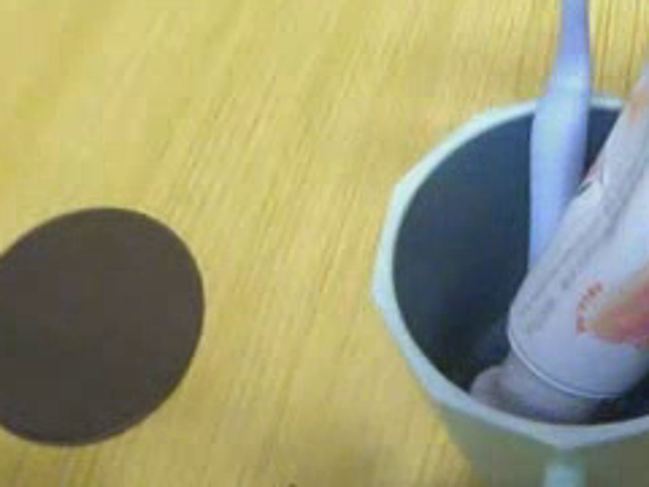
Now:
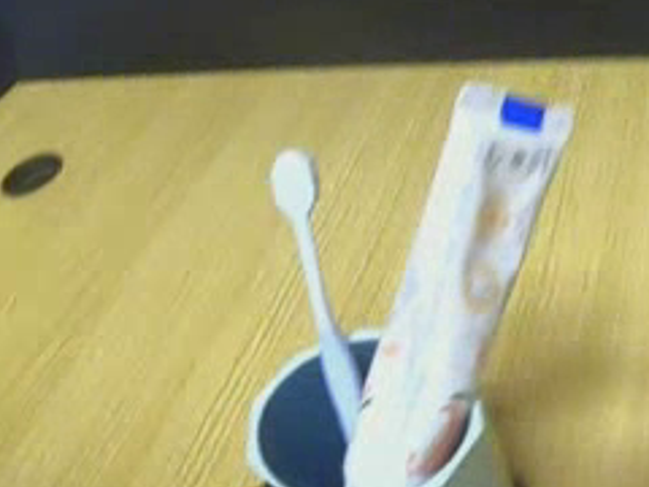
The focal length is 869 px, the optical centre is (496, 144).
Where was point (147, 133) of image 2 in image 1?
out of view
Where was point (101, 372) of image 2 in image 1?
out of view
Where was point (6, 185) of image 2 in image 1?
out of view
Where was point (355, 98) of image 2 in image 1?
out of view
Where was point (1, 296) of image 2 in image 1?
out of view
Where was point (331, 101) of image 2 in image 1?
out of view
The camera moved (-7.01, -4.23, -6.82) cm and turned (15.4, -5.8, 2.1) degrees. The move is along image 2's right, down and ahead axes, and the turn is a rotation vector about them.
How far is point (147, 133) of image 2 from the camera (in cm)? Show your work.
In image 1: out of view, so can't triangulate
Depth by eye ~ 61.3 cm
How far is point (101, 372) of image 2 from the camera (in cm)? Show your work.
In image 1: out of view, so can't triangulate
Depth by eye ~ 42.6 cm
